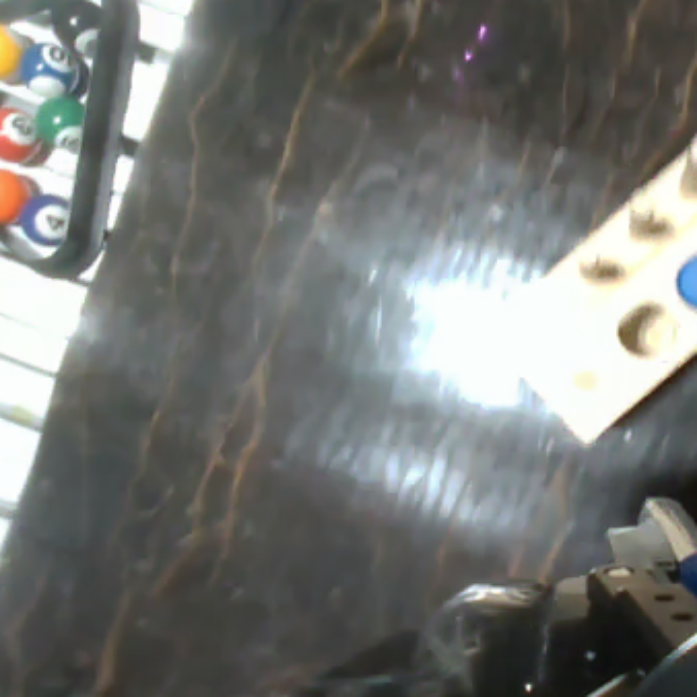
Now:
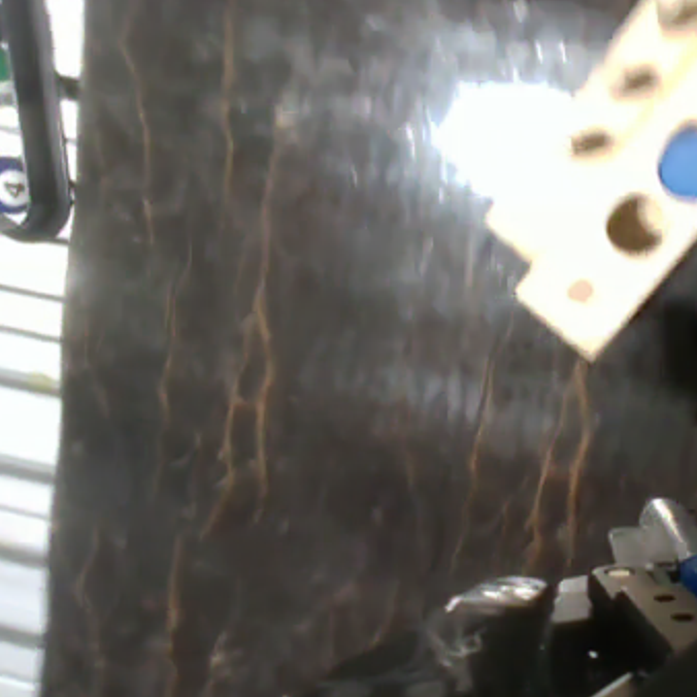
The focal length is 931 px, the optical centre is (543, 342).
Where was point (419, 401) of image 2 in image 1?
[399, 483]
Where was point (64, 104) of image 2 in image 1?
[121, 160]
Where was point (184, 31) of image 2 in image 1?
[251, 116]
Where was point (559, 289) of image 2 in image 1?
[565, 377]
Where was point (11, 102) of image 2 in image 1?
[74, 147]
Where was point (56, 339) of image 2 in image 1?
[52, 373]
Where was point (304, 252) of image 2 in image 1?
[317, 328]
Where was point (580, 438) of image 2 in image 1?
[547, 544]
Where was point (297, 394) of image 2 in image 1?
[281, 463]
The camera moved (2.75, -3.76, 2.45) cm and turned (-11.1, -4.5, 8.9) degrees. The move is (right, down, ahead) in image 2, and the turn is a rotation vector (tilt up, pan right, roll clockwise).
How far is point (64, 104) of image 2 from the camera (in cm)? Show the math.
Match in image 1: (121, 160)
Lens distortion: small
With the camera's turn undone = (121, 160) rotated by (11.1, 4.5, -8.9) degrees = (150, 38)
Shift in x = 150 - 64 = 86 px
Pixels from centre = 150 - 543 = -393 px
Depth = (focal length * move right - pixels from centre * move ahead) / shift = (931 * 2.75 - (-393) * 2.45) / 86 = (2560.25 - (-962.85)) / 86 = 3523.1 / 86 = 41.0 cm
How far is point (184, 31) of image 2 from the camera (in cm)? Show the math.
Match in image 1: (251, 116)
Lens distortion: small
With the camera's turn undone = (251, 116) rotated by (11.1, 4.5, -8.9) degrees = (267, -33)
Shift in x = 267 - 184 = 83 px
Pixels from centre = 267 - 543 = -276 px
Depth = (focal length * move right - pixels from centre * move ahead) / shift = (931 * 2.75 - (-276) * 2.45) / 83 = (2560.25 - (-676.2)) / 83 = 3236.45 / 83 = 39.0 cm
